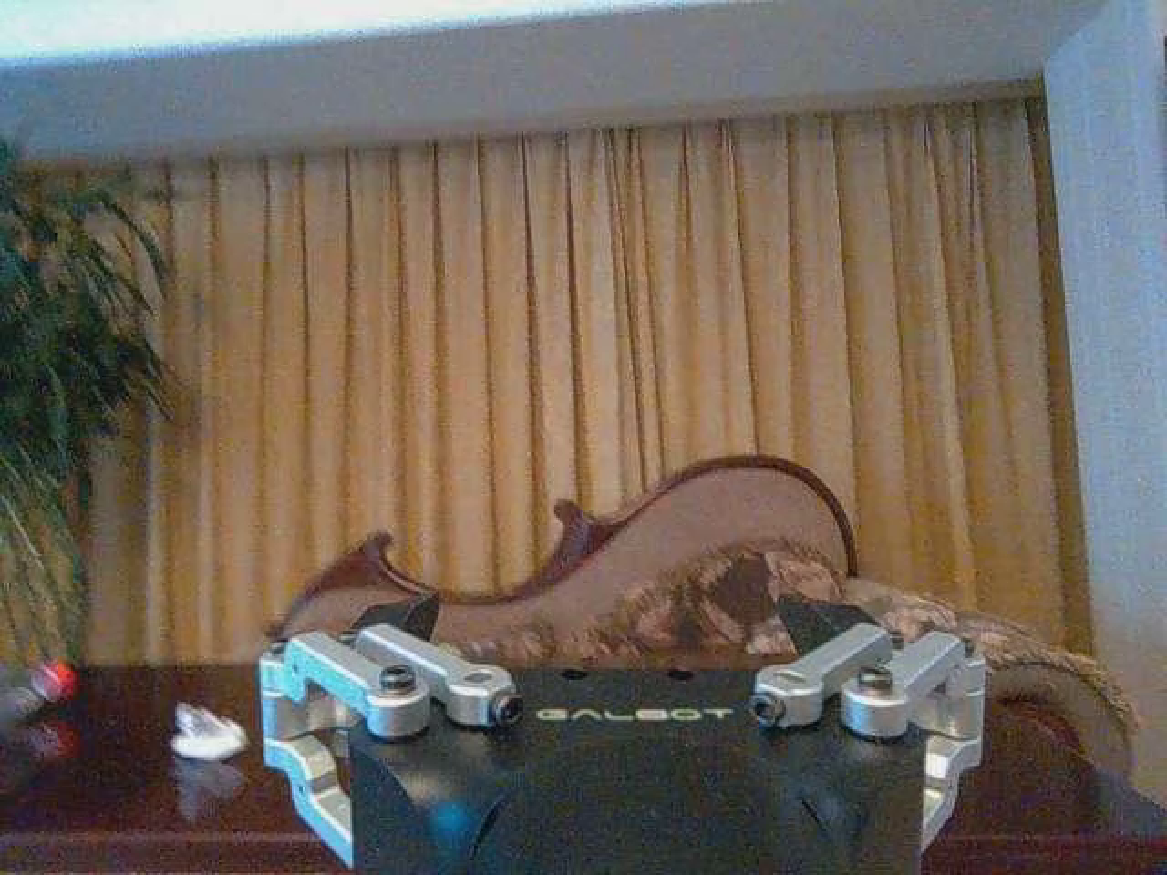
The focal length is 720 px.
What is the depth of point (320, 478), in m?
2.69
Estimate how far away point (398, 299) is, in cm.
271.5
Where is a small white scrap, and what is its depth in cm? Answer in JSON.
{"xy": [208, 737], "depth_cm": 58.9}
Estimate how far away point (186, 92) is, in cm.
221.3
